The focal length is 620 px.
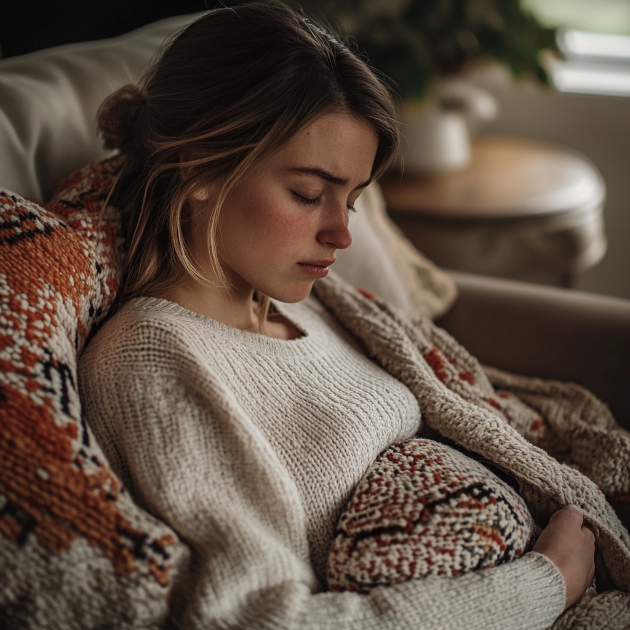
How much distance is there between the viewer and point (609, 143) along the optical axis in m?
2.14

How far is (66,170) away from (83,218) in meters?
0.16

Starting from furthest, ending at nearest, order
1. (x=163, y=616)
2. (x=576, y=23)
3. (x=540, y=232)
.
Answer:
(x=576, y=23), (x=540, y=232), (x=163, y=616)

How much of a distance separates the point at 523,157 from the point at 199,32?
142 centimetres

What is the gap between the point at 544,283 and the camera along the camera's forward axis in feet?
7.59

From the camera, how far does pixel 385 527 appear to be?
24.2 inches

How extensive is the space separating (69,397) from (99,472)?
0.24 feet

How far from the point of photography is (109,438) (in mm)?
609

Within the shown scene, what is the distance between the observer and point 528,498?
2.54 feet

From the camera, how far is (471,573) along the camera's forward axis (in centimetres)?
62

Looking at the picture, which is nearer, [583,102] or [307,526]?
[307,526]

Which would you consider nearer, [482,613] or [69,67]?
[482,613]

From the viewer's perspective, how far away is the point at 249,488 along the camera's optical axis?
0.60 m

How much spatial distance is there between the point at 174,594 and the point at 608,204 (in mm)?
2114

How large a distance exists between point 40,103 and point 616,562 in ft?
2.95

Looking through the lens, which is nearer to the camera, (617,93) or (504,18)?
(504,18)

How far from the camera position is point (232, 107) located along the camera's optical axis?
2.23 ft

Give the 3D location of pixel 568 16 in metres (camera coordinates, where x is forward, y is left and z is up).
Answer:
(2.04, -0.83, 0.97)

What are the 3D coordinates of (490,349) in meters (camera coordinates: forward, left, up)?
(1.12, -0.32, -0.06)

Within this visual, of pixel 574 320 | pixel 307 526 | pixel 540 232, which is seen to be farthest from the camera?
pixel 540 232

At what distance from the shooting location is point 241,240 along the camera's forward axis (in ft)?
2.36

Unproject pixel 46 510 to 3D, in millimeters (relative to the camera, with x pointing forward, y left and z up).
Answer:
(497, 214, -156)

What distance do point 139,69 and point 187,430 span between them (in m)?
0.60
